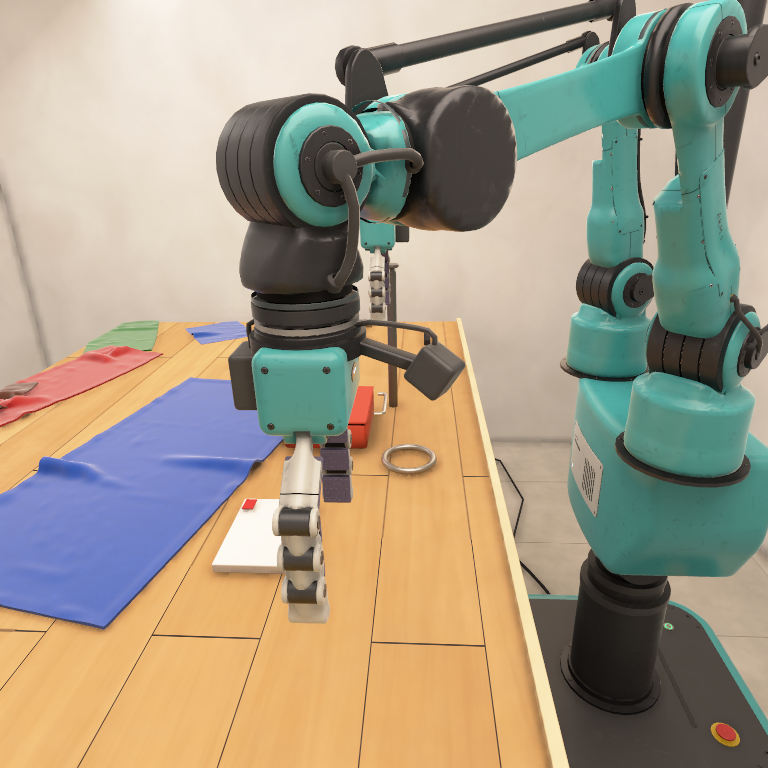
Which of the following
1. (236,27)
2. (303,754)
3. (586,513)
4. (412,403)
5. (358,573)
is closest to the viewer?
(303,754)

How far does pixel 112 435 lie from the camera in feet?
3.80

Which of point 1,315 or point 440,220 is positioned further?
point 1,315

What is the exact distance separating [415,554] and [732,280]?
0.52 metres

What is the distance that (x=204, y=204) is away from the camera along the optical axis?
2361 millimetres

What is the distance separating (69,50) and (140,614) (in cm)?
232.4

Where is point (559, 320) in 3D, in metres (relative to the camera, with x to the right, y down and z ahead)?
(0.754, -0.273, 2.451)

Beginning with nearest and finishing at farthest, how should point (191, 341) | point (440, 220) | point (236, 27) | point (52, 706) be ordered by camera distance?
point (440, 220), point (52, 706), point (191, 341), point (236, 27)

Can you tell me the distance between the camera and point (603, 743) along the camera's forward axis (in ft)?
3.48

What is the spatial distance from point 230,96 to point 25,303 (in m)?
1.29

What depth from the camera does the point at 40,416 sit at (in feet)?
4.14

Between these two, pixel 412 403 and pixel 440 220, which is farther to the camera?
pixel 412 403

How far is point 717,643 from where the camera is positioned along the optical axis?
4.160 feet

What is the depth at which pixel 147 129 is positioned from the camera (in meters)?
2.27

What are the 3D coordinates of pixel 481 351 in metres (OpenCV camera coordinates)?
(0.431, -0.144, 2.524)

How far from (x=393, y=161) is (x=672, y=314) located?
1.655 ft

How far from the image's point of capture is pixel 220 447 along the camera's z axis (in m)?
1.10

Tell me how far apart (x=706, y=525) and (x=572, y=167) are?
176.8 cm

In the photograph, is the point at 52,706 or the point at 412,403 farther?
the point at 412,403

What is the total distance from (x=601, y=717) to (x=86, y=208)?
8.279 feet

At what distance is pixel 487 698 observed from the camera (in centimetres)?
58.7

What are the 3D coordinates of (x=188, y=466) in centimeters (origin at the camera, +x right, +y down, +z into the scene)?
(-35.4, 14.9, 103.3)

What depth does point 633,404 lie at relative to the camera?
78.6 centimetres
